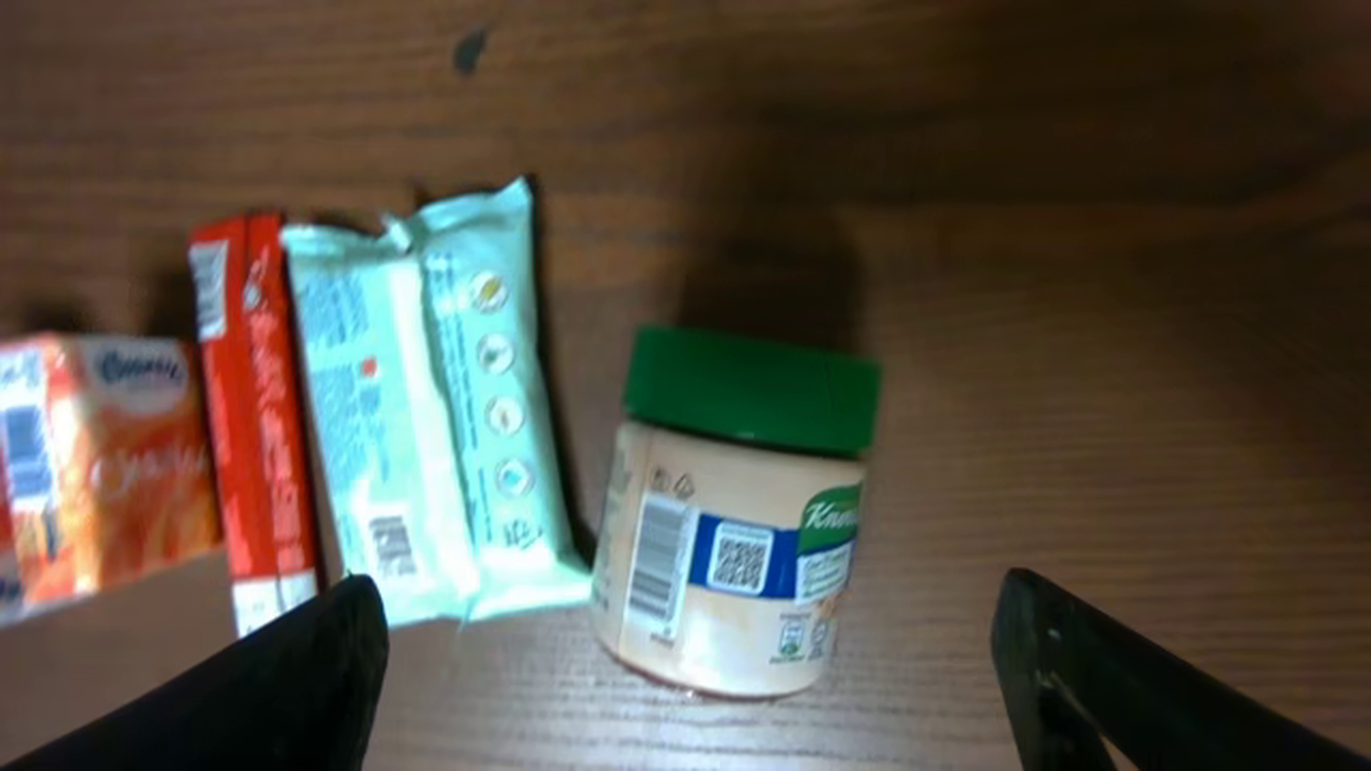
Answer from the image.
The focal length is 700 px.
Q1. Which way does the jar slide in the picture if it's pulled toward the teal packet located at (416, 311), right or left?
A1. left

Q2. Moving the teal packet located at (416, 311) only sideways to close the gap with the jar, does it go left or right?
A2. right

